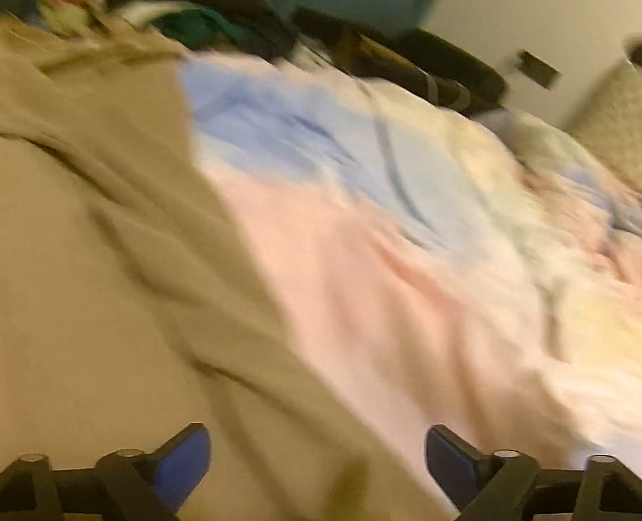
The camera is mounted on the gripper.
Need the closer of the tan garment located at (18, 244) and the duvet located at (433, 268) to the camera.
A. the duvet
B. the tan garment
B
Measure the tan garment located at (18, 244) to the duvet located at (433, 268), straight line.
A. 6 inches
B. 3 inches
C. 13 inches
D. 26 inches
C
Camera-to-point at (417, 429) range?
A. 104 inches
B. 10 inches
C. 22 inches
D. 47 inches
B
